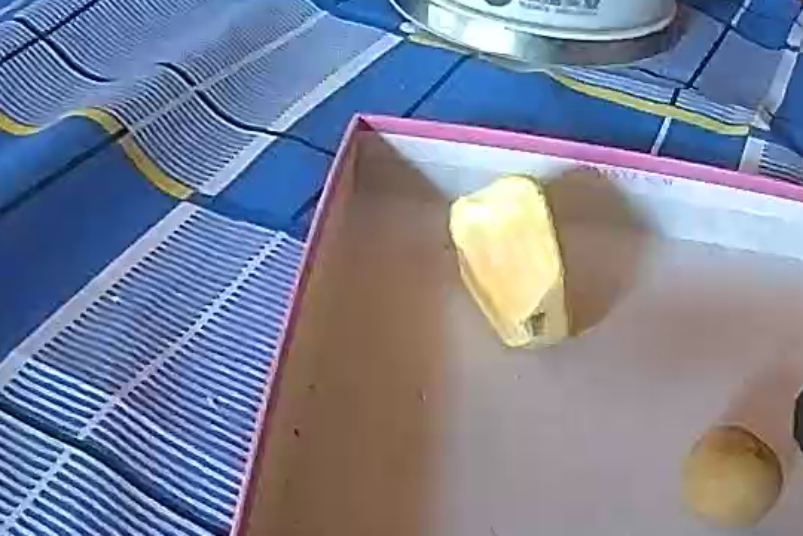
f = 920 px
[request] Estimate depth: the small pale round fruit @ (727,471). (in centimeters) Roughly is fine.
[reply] about 22 cm
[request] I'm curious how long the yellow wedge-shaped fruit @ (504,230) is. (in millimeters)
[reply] about 50 mm
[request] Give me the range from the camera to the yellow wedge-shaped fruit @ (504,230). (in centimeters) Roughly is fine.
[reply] about 26 cm
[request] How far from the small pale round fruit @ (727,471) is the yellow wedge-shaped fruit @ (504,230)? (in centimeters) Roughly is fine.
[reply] about 9 cm
